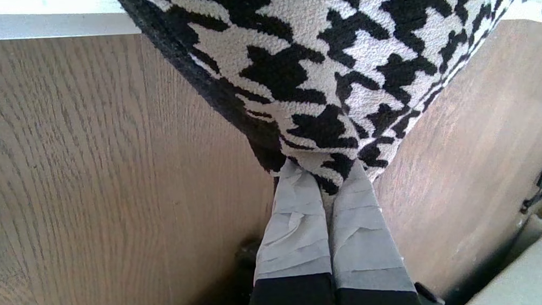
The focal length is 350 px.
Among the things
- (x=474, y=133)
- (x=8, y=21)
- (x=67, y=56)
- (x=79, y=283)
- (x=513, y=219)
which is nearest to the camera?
(x=8, y=21)

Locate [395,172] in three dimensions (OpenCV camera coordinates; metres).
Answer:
(0.255, 0.041, 0.708)

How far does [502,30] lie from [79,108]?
80.5 centimetres

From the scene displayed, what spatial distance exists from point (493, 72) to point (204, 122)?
2.415 feet

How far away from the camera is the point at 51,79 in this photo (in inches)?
11.03

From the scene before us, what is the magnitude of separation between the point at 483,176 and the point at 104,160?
114.7 cm

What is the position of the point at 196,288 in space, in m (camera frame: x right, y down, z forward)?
(-0.103, 0.189, 0.481)

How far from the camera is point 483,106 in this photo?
2.796 ft

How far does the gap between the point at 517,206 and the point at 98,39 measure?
193.5cm

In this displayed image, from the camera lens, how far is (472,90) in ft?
2.523

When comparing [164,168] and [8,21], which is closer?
[8,21]

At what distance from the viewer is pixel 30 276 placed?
33.2 centimetres

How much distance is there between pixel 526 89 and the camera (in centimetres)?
97.3

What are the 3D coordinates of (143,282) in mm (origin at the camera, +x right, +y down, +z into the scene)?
(-153, 156, 419)

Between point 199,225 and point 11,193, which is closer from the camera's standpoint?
point 11,193

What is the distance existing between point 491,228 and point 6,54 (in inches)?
70.58

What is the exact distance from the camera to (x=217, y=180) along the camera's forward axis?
0.425m

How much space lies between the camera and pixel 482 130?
3.034 feet

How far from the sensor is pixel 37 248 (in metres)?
0.326

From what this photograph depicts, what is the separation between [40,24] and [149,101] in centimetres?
12.9

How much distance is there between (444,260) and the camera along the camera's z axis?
128.7 cm

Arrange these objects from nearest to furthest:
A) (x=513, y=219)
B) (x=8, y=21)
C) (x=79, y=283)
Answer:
(x=8, y=21) → (x=79, y=283) → (x=513, y=219)

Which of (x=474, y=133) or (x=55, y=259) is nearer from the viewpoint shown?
(x=55, y=259)
